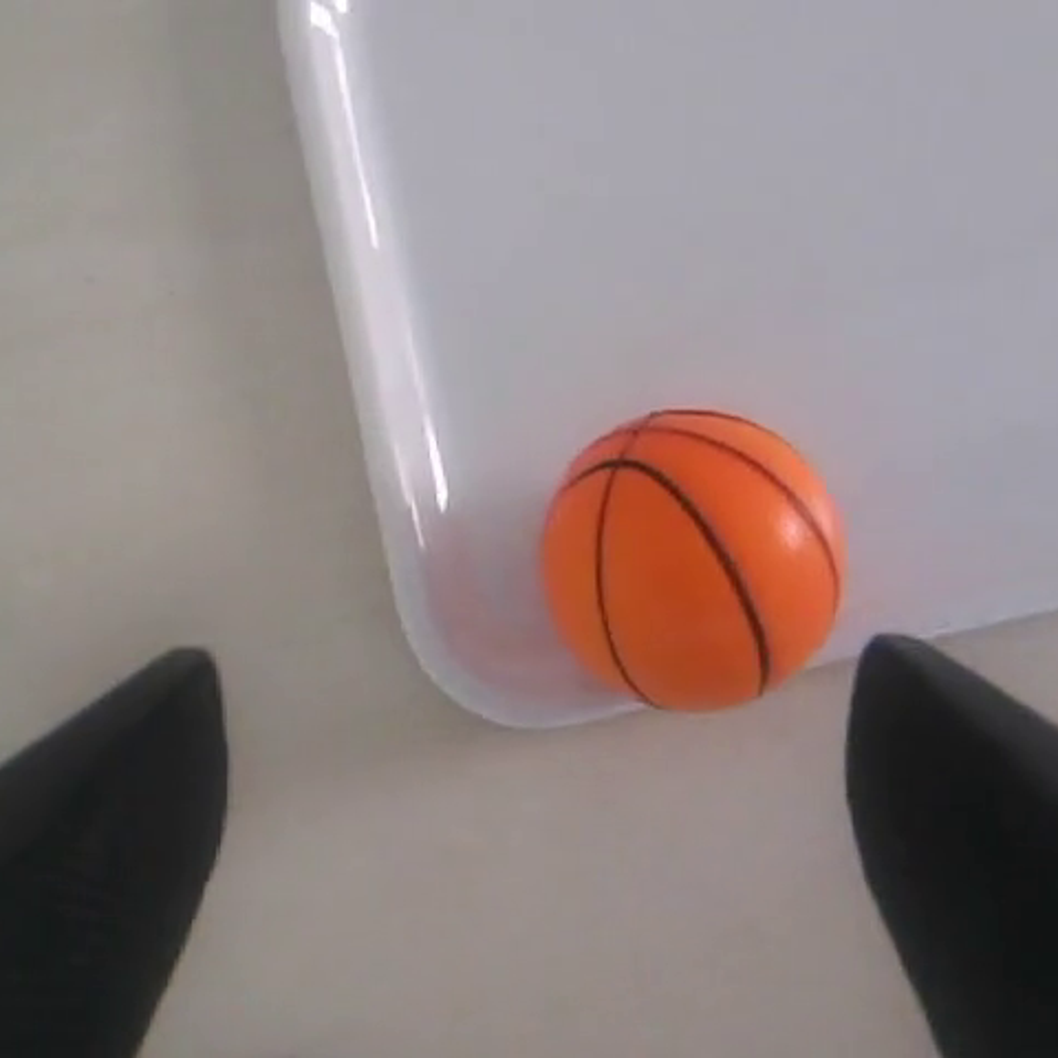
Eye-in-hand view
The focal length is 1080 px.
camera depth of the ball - 189 mm
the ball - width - 56 mm
